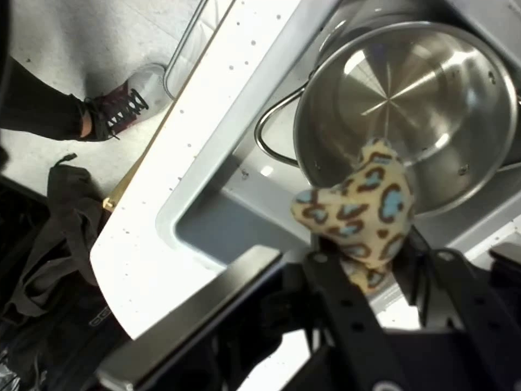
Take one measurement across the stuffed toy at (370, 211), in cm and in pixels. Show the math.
True size ≈ 3.4 cm
Opposite edges: (335, 244), (407, 179)
Apparent size = sqrt((407 - 335)^2 + (244 - 179)^2) = 97 px
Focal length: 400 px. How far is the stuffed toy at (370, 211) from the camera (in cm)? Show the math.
Depth = focal length * true size / apparent size = 400 * 3.4 / 97 = 14.0 cm
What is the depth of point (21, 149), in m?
0.999
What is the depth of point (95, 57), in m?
0.839
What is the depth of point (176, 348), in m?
0.086
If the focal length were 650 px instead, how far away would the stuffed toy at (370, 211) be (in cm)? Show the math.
Depth = focal length * true size / apparent size = 650 * 3.4 / 97 = 22.8 cm
